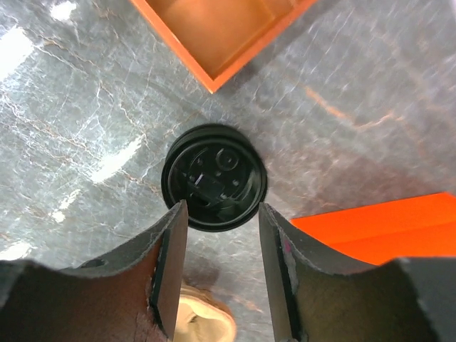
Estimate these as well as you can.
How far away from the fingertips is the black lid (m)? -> 0.095 m.
